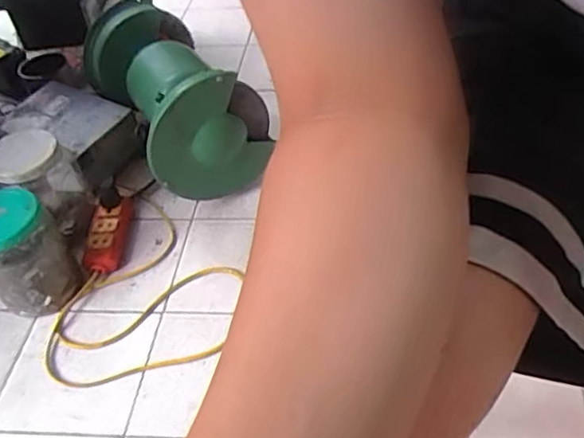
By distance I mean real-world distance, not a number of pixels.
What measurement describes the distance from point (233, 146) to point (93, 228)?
26.4 centimetres

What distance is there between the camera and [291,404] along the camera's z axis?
0.180 metres

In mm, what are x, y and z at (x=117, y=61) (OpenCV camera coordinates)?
(-307, -277, 1090)

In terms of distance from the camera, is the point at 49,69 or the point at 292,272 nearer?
the point at 292,272

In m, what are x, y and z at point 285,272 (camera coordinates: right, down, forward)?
(-0.002, 0.019, 0.216)

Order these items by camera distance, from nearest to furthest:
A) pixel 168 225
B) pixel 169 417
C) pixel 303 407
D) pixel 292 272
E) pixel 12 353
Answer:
pixel 303 407, pixel 292 272, pixel 169 417, pixel 12 353, pixel 168 225

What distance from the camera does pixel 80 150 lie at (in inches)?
41.32

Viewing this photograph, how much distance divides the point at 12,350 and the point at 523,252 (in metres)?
0.821

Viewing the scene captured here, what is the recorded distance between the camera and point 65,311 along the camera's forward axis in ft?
3.087

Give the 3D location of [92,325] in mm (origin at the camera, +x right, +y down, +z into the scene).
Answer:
(-296, 158, 924)

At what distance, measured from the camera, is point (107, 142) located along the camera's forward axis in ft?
3.559

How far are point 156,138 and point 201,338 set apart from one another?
0.984 feet

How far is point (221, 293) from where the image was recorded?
37.45 inches

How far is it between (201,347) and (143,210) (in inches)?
11.53

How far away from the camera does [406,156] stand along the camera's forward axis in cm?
25.5

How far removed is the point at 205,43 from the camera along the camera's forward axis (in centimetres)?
155.1

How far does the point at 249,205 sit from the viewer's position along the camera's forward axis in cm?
108.2

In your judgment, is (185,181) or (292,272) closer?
(292,272)

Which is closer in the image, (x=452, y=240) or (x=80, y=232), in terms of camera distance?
(x=452, y=240)

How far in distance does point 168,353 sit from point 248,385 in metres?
0.734

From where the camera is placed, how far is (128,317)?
0.933m

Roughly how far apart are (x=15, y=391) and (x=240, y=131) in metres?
0.499

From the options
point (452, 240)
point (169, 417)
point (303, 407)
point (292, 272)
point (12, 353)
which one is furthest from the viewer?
point (12, 353)
